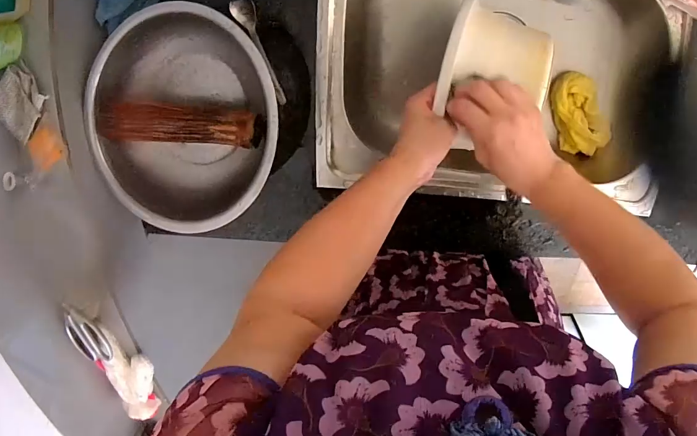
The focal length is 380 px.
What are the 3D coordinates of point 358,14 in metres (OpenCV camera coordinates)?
(0.007, -0.317, 0.538)

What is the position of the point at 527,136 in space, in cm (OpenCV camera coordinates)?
(17.0, -8.1, 33.3)

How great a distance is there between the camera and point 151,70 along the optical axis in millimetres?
492

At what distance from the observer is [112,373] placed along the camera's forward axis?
56.6 centimetres

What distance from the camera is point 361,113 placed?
587 millimetres

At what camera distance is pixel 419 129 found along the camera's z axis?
381 millimetres

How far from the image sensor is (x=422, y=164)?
39.1cm

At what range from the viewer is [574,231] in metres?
0.313

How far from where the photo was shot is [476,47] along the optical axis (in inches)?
14.50

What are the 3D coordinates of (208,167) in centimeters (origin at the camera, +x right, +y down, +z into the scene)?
(-19.6, -7.1, 50.6)

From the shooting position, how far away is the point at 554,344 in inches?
9.15

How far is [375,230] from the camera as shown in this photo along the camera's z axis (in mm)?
393
